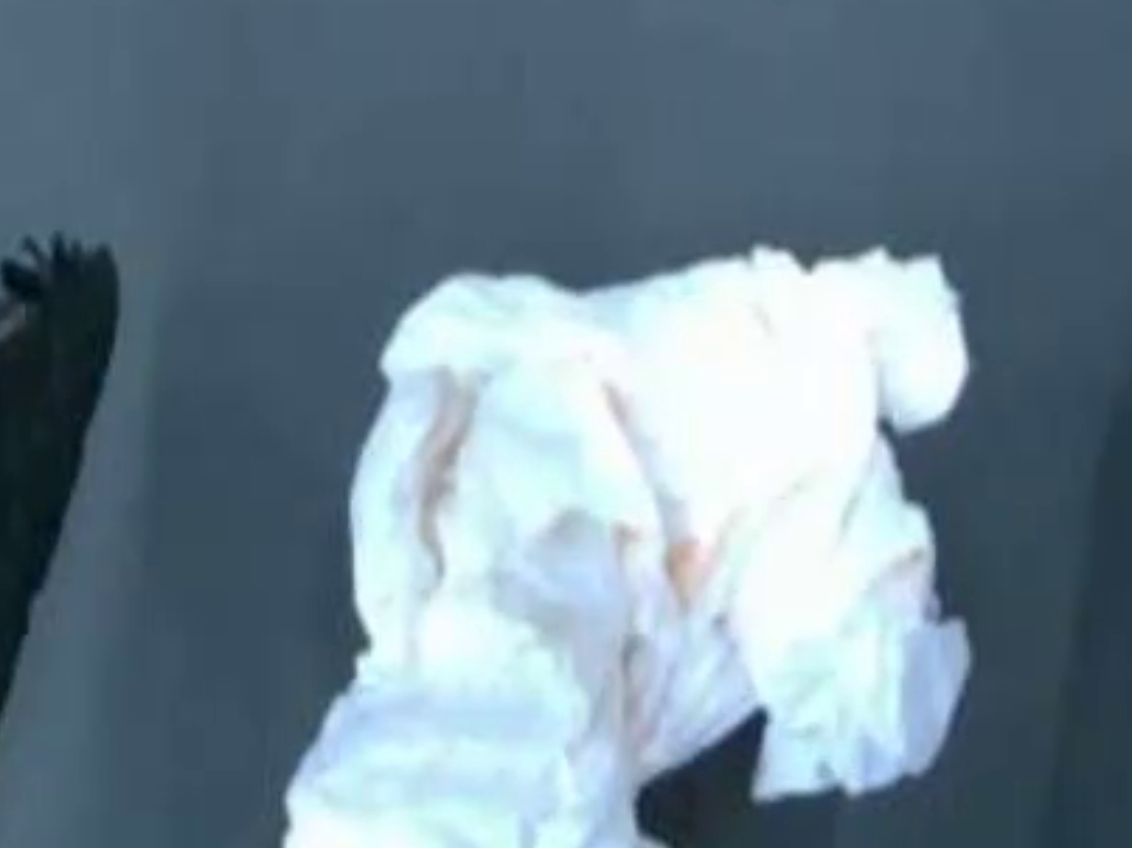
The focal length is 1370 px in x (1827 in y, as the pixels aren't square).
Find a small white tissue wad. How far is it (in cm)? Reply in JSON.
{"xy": [633, 526], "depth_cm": 9.9}
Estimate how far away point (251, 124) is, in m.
0.13
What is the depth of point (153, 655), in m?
0.12
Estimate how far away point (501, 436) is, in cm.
10.2
